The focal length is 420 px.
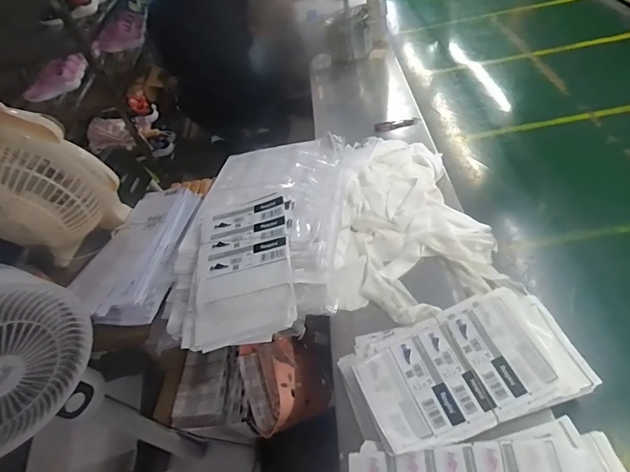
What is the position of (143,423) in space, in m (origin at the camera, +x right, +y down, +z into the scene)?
(-0.411, 0.452, 1.043)

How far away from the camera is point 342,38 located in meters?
1.263

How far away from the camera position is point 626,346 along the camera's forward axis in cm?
57.1

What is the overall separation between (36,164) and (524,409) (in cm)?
79.8

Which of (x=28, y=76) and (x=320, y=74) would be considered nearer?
(x=320, y=74)

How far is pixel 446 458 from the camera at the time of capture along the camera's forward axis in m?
0.450

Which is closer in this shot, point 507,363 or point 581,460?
point 581,460

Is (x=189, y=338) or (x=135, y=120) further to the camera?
(x=135, y=120)

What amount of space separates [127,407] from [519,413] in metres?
0.922

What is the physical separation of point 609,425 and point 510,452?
171 millimetres

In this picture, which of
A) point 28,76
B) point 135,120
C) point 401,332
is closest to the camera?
point 401,332

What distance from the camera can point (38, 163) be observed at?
2.318 feet

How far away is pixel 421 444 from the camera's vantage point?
1.522ft

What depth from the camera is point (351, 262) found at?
0.714 metres

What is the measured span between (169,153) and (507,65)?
1.639m

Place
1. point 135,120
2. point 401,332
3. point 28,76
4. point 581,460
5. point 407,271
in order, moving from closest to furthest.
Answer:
point 581,460 < point 401,332 < point 407,271 < point 135,120 < point 28,76

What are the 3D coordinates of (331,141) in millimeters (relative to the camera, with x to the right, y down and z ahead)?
(34, -183, 807)

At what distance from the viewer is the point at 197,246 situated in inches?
26.77

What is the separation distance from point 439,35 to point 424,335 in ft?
3.864

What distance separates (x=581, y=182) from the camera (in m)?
0.814

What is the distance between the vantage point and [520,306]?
0.562 meters

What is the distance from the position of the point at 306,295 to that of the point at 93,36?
5.865 ft

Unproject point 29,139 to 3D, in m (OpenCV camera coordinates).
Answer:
(-0.448, -0.152, 0.699)
